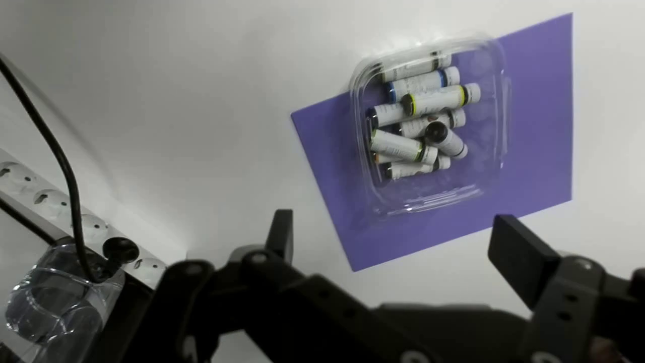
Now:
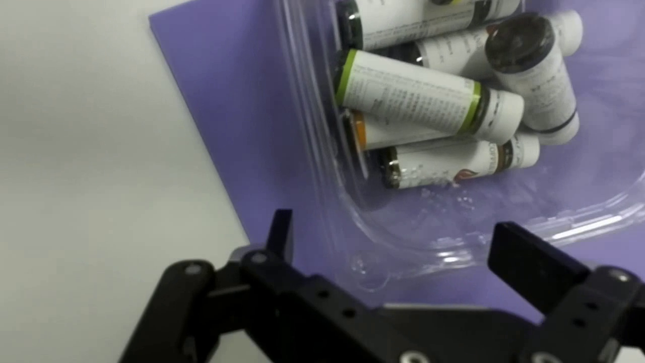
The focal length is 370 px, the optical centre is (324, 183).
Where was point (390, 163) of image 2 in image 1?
[388, 168]
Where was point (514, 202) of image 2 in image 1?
[439, 184]
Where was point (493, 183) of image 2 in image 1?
[431, 176]
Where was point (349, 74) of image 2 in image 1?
[373, 140]
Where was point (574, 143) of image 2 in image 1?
[466, 158]
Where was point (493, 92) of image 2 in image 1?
[426, 147]
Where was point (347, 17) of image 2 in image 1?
[372, 116]
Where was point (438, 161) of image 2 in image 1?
[407, 168]
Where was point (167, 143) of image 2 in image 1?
[293, 161]
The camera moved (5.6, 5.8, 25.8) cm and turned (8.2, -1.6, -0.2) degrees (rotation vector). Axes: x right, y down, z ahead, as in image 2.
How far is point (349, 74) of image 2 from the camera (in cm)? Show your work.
In image 1: (373, 140)
Lens distortion: small
Corrected for the turn = (373, 140) rotated by (-8.2, 1.6, 0.2) degrees = (383, 193)
Shift in y = 193 − 74 = 119 px
Pixels from centre = 193 − 183 = 10 px
Depth = (focal length × move down − pixels from centre × move ahead) ÷ shift = (370 × 5.8 − 10 × 25.8) ÷ 119 = (2146 − 258) ÷ 119 = 1888 ÷ 119 = 15.9 cm
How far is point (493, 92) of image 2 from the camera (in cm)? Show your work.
In image 1: (426, 147)
Lens distortion: small
Corrected for the turn = (426, 147) rotated by (-8.2, 1.6, 0.2) degrees = (437, 200)
Shift in y = 200 − 92 = 108 px
Pixels from centre = 200 − 183 = 17 px
Depth = (focal length × move down − pixels from centre × move ahead) ÷ shift = (370 × 5.8 − 17 × 25.8) ÷ 108 = (2146 − 438.6) ÷ 108 = 1707.4 ÷ 108 = 15.8 cm
